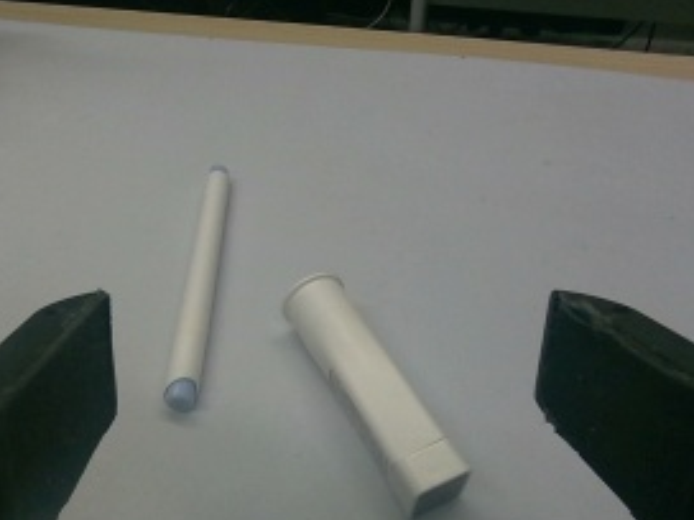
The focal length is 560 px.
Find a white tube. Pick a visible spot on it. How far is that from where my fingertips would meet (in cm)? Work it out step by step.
Where the fingertips would meet: at (318, 329), depth: about 11.2 cm
White tube: at (427, 472), depth: about 15.3 cm
Ahead = object depth - fingertip depth = 15.3 - 11.2 = 4.1 cm
Right of the fingertips: about 3.4 cm
Down from the fingertips: about 4.3 cm
Total distance = sqrt(ahead^2 + right^2 + down^2) = sqrt(4.1^2 + 3.4^2 + 4.3^2) = 6.8 cm
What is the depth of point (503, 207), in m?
0.26
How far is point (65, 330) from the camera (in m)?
0.08
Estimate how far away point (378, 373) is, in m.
0.17
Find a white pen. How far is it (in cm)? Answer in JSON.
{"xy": [195, 317], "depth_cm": 21.7}
